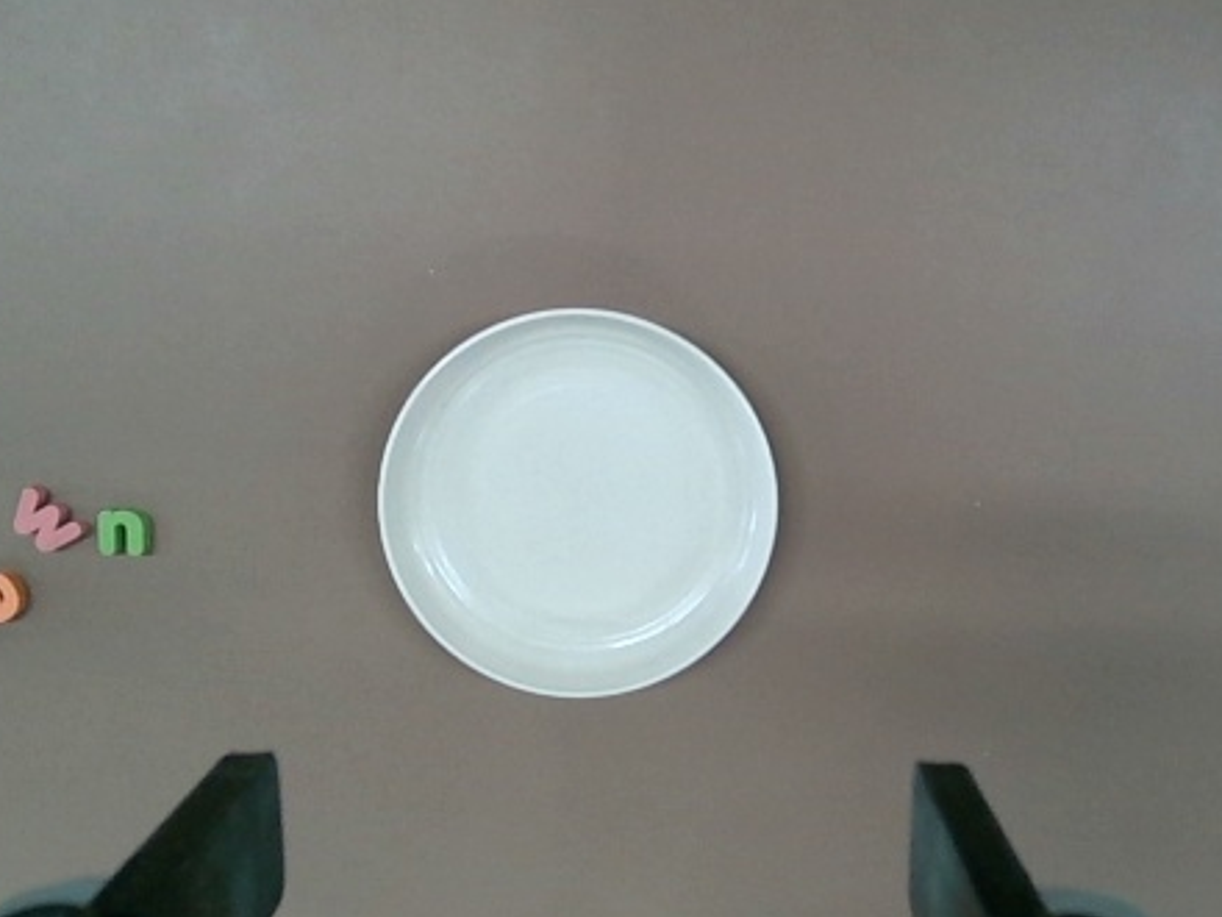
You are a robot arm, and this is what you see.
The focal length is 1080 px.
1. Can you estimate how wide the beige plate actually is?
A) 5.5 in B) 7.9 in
B
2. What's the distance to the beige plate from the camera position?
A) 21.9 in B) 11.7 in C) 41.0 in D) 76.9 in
A
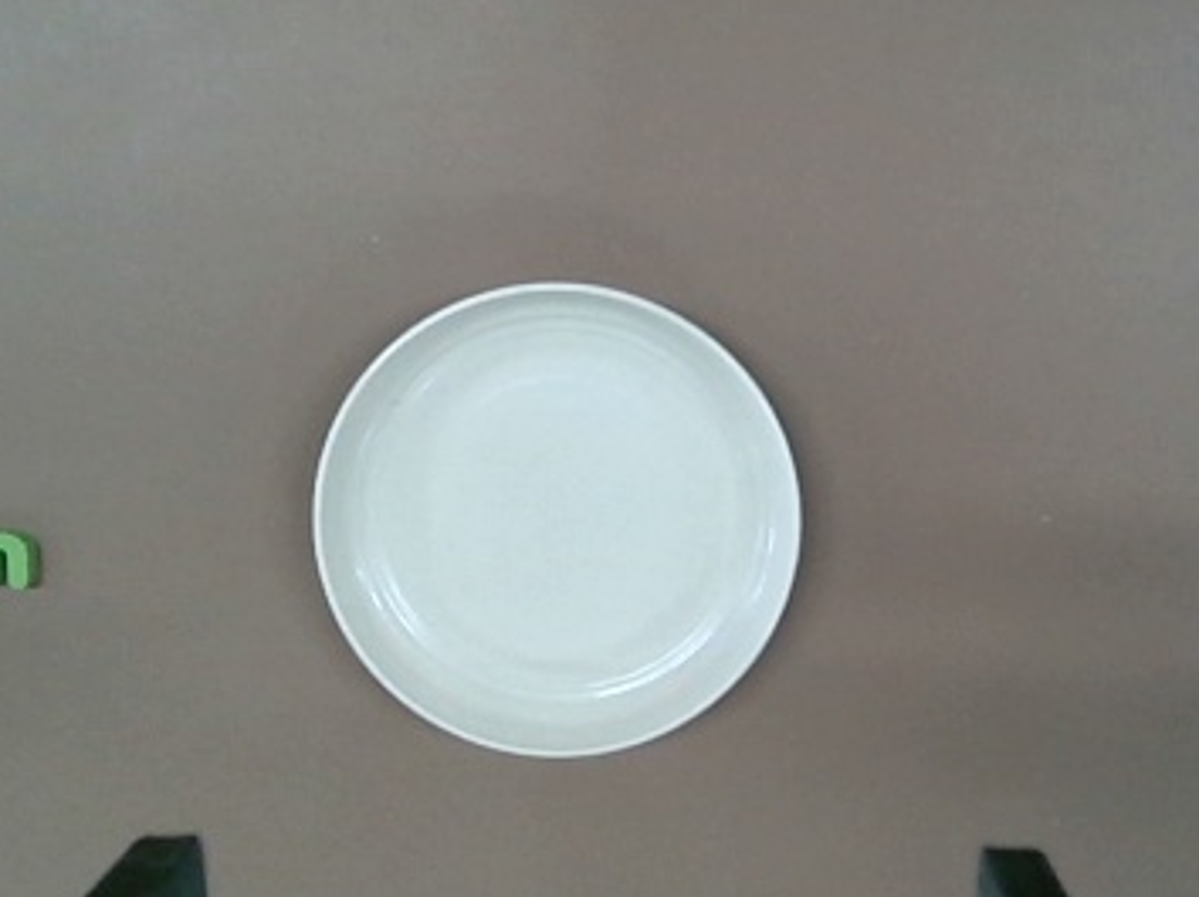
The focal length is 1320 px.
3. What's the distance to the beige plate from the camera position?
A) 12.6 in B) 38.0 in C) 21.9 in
C
